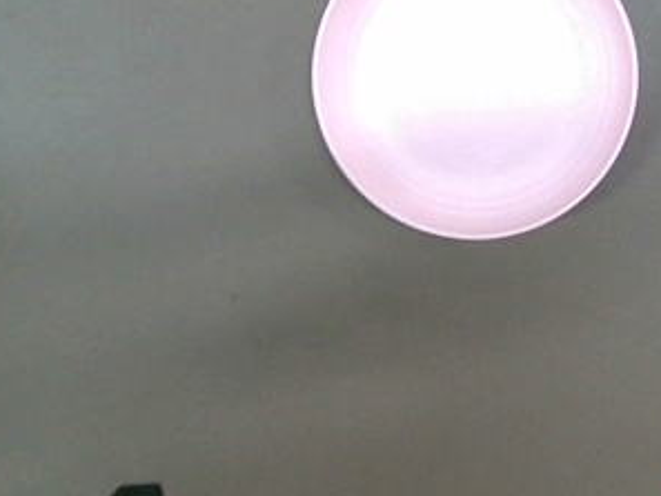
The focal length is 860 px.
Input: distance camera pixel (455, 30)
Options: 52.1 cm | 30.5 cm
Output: 52.1 cm
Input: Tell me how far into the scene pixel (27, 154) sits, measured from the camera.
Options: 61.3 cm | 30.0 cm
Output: 61.3 cm
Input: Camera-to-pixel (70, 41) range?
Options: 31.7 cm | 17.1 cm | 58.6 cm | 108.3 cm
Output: 58.6 cm
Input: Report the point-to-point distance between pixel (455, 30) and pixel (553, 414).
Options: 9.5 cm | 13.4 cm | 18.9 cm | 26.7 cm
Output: 26.7 cm
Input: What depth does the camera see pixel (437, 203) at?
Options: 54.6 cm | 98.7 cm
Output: 54.6 cm
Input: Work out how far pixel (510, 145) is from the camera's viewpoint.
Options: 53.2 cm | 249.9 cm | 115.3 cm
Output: 53.2 cm
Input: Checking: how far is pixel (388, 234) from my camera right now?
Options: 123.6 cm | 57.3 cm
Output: 57.3 cm
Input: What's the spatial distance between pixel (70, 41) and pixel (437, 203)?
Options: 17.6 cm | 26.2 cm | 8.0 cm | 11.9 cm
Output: 26.2 cm
